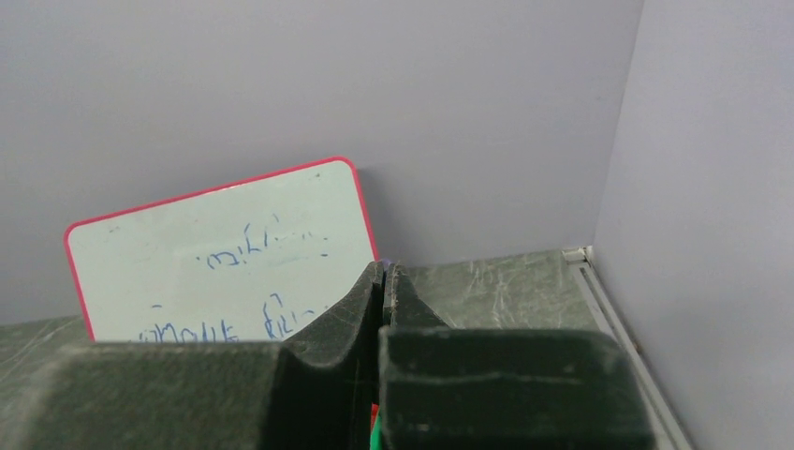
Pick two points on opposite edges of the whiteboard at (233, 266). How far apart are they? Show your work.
Physical size: about 41.8 cm
Edge pixels: (81, 305), (371, 232)
Apparent size = sqrt((371 - 81)^2 + (305 - 232)^2) = 299 px
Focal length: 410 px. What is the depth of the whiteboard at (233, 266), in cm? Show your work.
Distance = focal length * physical size / apparent size = 410 * 41.8 / 299 = 57.3 cm
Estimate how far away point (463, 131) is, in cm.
59.0
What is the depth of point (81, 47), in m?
0.49
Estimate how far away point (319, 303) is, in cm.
56.9
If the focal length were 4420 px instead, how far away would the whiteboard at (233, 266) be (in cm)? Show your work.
Distance = focal length * physical size / apparent size = 4420 * 41.8 / 299 = 617.9 cm
